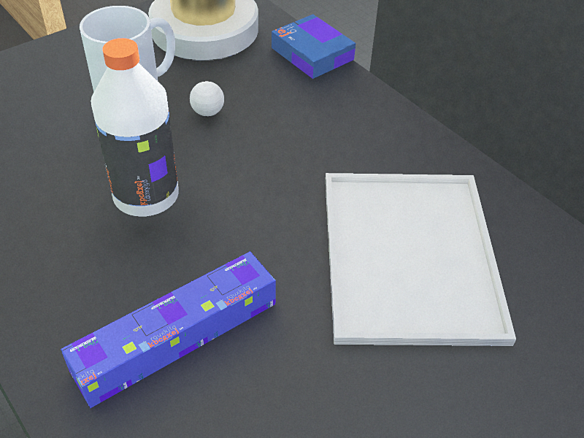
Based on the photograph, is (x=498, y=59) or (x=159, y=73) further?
(x=498, y=59)

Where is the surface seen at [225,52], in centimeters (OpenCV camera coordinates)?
(-8.5, -21.2, 90.2)

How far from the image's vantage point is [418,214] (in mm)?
728

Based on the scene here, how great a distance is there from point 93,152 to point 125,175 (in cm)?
12.4

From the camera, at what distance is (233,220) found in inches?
28.35

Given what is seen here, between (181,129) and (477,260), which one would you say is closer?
(477,260)

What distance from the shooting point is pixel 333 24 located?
2672 mm

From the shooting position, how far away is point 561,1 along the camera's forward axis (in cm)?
102.7

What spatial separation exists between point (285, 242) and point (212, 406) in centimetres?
18.8

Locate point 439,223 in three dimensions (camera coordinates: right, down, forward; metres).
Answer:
(0.149, 0.005, 0.720)

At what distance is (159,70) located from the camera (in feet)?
2.760

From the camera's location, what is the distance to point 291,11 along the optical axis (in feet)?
8.948

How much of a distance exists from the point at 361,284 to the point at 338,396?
0.118 m

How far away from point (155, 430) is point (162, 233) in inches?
8.25

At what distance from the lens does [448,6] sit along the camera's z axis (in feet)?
3.957

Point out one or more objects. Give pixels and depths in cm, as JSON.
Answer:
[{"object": "ball", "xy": [206, 98], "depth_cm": 80.2}, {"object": "tray", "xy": [412, 262], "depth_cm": 68.4}]

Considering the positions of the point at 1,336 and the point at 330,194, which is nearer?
the point at 1,336

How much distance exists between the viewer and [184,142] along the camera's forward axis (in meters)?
0.799
